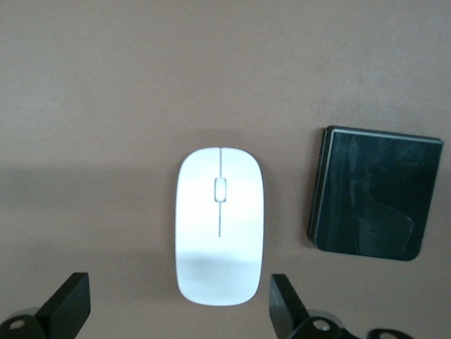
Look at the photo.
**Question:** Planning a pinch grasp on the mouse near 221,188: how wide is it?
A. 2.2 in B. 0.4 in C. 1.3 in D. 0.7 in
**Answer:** A

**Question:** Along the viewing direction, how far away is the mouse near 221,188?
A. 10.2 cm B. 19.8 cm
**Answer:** B

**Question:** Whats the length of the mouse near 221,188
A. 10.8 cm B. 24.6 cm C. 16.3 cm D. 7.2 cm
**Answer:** A

